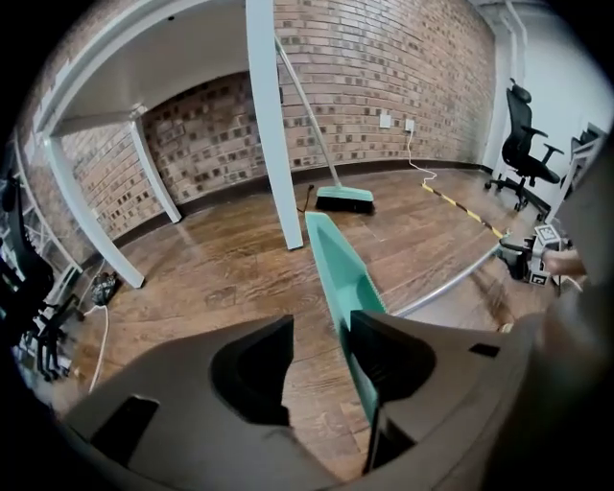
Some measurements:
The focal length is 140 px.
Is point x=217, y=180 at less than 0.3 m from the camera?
no
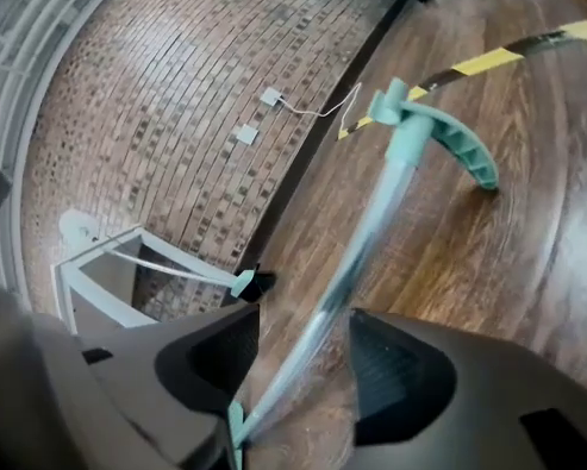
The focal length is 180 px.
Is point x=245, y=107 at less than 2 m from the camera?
yes
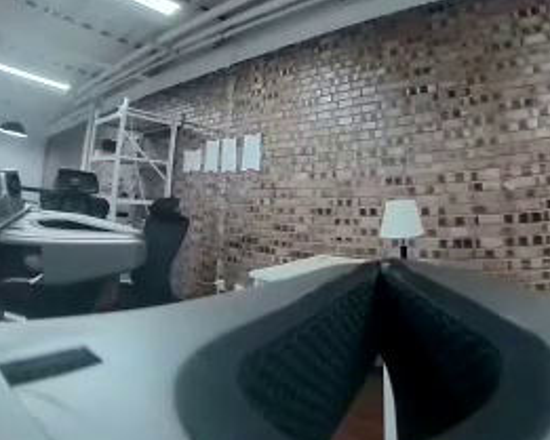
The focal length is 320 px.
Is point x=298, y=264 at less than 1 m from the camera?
no
